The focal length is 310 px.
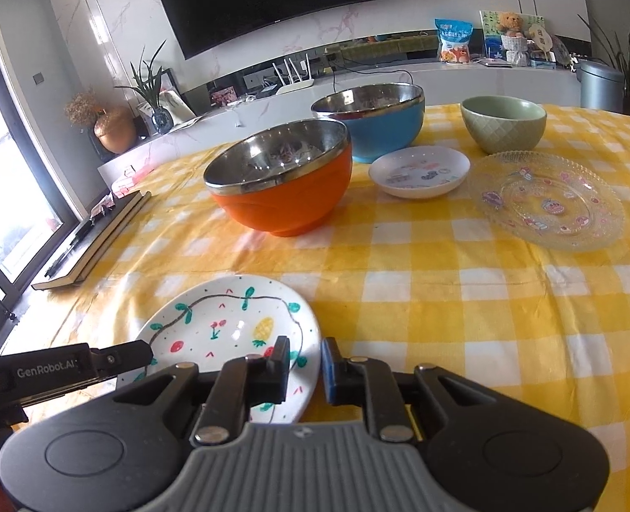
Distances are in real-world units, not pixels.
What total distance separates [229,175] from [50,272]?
31.9cm

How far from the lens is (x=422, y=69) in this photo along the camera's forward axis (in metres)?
1.18

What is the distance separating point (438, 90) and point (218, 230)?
132.3cm

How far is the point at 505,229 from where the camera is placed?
197mm

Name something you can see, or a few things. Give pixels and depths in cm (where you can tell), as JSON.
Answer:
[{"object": "white painted plate", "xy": [227, 322], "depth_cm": 18.3}, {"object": "clear glass plate", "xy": [547, 199]}, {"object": "blue steel-lined bowl", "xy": [373, 117], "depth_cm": 26.6}, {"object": "orange steel-lined bowl", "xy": [281, 180], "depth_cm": 19.8}, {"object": "small white saucer", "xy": [419, 171], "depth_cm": 27.7}, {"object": "green bowl", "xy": [503, 123], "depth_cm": 22.8}]

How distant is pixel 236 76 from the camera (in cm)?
158.3

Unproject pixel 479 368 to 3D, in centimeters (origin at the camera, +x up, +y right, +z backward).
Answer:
(-5.4, 8.2, -13.3)

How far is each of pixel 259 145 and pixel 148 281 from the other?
16.6cm

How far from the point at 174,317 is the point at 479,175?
27.5 cm

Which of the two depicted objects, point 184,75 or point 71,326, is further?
point 184,75

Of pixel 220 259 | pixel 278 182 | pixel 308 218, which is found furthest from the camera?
pixel 220 259

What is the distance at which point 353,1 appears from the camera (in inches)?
43.27

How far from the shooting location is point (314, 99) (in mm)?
1359

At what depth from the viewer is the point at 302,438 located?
53 mm

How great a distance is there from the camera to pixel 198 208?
0.35m

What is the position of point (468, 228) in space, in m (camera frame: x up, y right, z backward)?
(0.021, 0.113, -0.211)

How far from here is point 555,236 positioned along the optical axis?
176mm

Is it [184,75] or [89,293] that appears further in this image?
[184,75]
